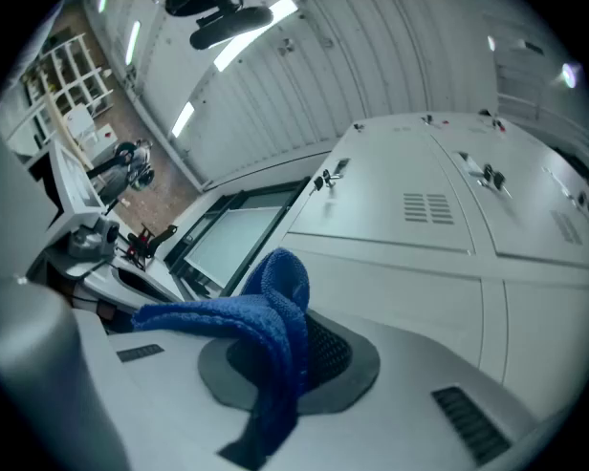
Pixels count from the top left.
<question>So is the vented locker doors near (388, 194) further from the camera than 0.3 m, would you say?
Options: No | Yes</question>
<answer>No</answer>
<question>The spot at pixel (248, 106) to the vented locker doors near (388, 194), how far?
Options: 9.160 m | 16.683 m | 5.030 m | 2.762 m</question>
<answer>2.762 m</answer>
<question>Quick check: how far is the spot at pixel (331, 304) from the spot at pixel (276, 183)?
Options: 2.645 m | 1.721 m</question>
<answer>2.645 m</answer>
<question>For this image, is the camera closer to the spot at pixel (296, 244) or not, when compared with the spot at pixel (303, 194)?
Options: Yes | No</question>
<answer>Yes</answer>
<question>At what distance from the camera does the spot at pixel (331, 304) appear?
Options: 0.138 m | 0.227 m</question>
<answer>0.138 m</answer>
<question>Depth estimate for the spot at pixel (276, 183), please.
Options: 2.551 m | 5.237 m</question>
<answer>2.551 m</answer>
